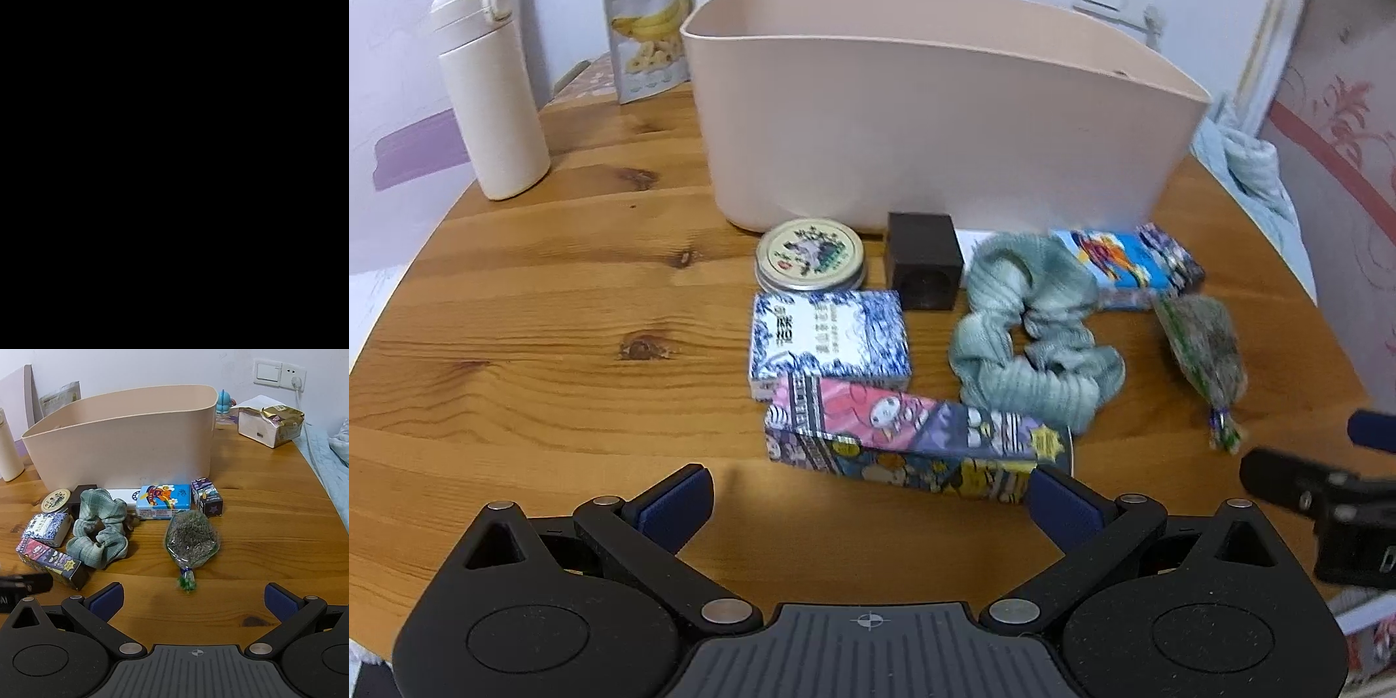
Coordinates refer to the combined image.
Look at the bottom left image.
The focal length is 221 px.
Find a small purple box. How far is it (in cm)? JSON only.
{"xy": [207, 496], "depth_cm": 26.2}
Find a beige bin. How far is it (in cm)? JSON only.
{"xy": [128, 438], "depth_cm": 23.2}
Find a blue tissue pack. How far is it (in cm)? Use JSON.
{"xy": [164, 500], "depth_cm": 26.0}
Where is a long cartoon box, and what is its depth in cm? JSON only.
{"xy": [51, 562], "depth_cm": 19.5}
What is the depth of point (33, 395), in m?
0.543
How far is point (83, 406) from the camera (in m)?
0.358
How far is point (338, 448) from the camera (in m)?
0.493
